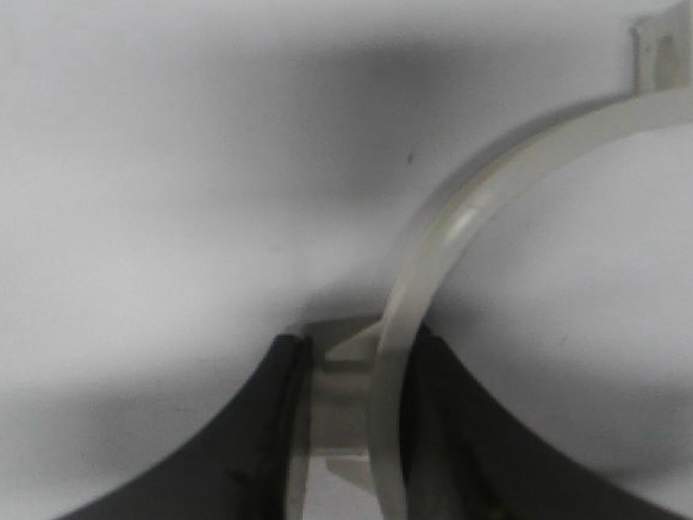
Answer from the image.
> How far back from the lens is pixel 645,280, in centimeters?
12.7 centimeters
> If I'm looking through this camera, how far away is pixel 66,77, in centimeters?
11.6 centimeters
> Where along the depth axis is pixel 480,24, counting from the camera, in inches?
4.6 inches
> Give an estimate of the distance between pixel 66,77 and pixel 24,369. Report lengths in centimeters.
6.1 centimeters
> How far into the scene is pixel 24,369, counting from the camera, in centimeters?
12.6 centimeters
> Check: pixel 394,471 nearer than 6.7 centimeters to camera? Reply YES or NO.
NO
